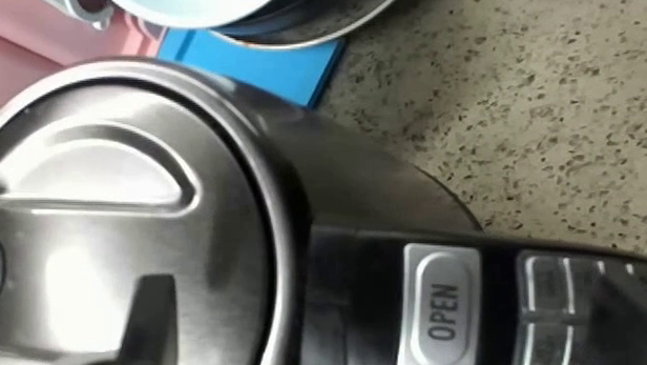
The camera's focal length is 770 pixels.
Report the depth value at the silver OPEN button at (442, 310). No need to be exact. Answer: It's 7 inches away.
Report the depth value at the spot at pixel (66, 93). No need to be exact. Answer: It's 8 inches away.
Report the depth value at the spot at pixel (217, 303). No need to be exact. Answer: It's 7 inches away.
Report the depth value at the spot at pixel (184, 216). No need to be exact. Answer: It's 7 inches away.
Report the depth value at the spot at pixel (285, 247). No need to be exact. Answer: It's 7 inches away.
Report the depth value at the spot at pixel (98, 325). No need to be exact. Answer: It's 7 inches away.
